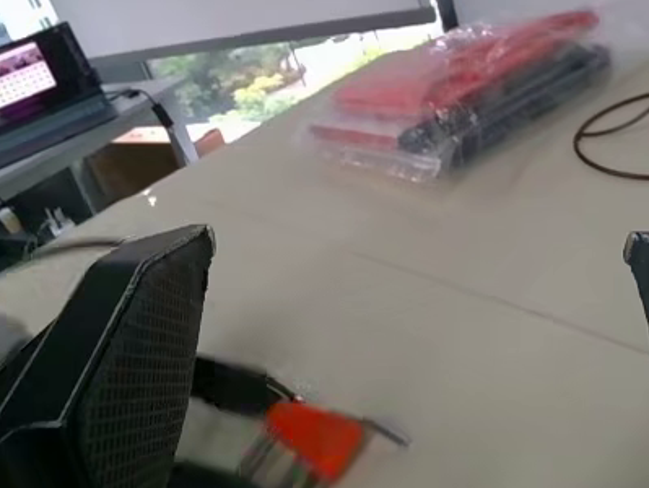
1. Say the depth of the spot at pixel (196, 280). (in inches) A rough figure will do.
Maybe 4 in.
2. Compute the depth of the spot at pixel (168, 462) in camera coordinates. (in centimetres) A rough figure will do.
Its depth is about 8 cm.
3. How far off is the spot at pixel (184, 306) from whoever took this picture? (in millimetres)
Roughly 90 mm from the viewpoint.
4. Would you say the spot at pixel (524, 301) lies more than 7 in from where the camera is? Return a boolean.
true
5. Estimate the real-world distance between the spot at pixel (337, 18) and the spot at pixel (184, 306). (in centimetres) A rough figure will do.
Estimated: 102 cm.
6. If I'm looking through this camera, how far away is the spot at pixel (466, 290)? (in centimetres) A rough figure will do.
Roughly 38 cm.
